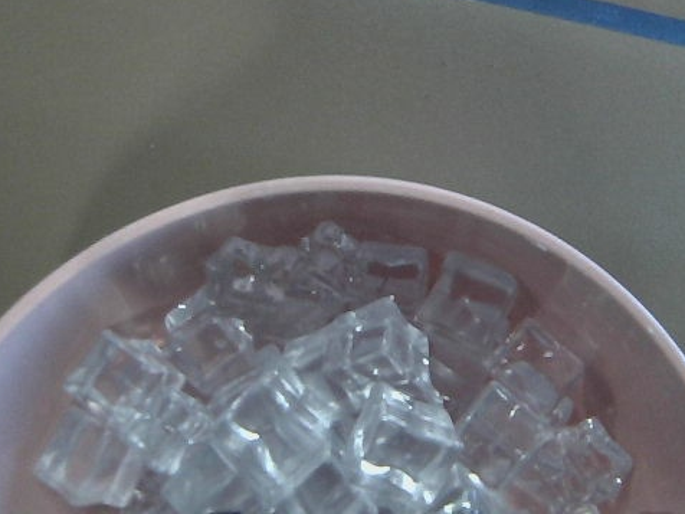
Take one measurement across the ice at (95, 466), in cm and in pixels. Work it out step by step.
Actual size ≈ 2.8 cm
Edge pixels: (50, 441), (134, 489)
Size in the image = √((134 - 50)² + (489 - 441)²) = 97 px
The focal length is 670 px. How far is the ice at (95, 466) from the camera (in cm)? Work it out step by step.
Distance = focal length · actual size / size in the image = 670 · 2.8 / 97 = 19.3 cm
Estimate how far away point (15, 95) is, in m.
0.25
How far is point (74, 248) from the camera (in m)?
0.25
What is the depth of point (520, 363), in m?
0.20
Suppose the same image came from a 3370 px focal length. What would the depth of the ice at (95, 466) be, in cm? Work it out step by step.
Distance = focal length · actual size / size in the image = 3370 · 2.8 / 97 = 97.3 cm
